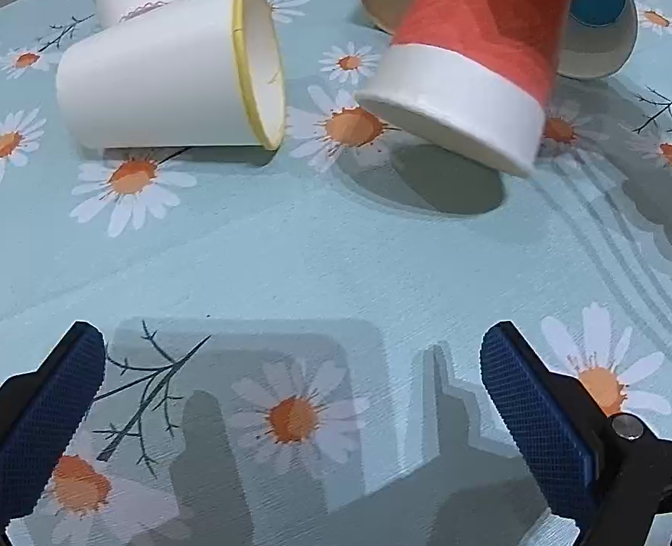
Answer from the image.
Tell me the distance from the camera to point x=198, y=471. Reply in plain English. Answer: Maybe 134 millimeters.
Checking: how far is point x=552, y=124 from point x=530, y=374? Reply in plain English. Answer: Around 167 millimeters, point to point.
Depth reading at point x=552, y=124? Reply in plain English. Answer: 213 millimeters, roughly.
How far is point x=392, y=384 away from point x=365, y=293? Reply in plain English. Answer: Somewhere around 35 millimeters.
At what distance from the camera does point x=530, y=374 appear? Reply in plain English. Answer: 94 millimeters.
In this picture, how far from the camera is point x=37, y=266? Reply in plain English. Answer: 171 millimeters, roughly.
Report the depth value at point x=220, y=44. Reply in plain English. Answer: 149 millimeters, roughly.
